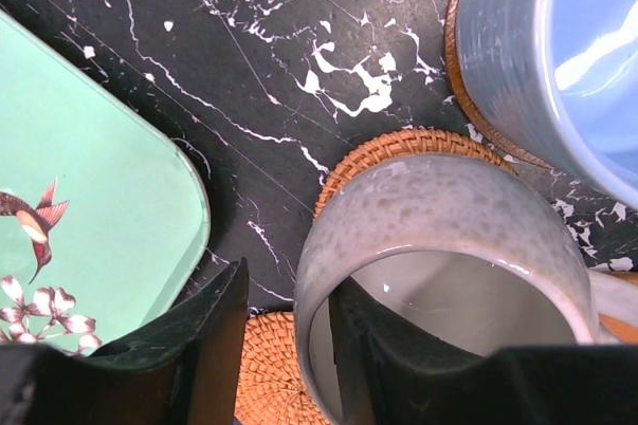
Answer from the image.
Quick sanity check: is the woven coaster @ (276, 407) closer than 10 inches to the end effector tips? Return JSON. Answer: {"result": true}
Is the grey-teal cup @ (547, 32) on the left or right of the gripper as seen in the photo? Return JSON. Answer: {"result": "right"}
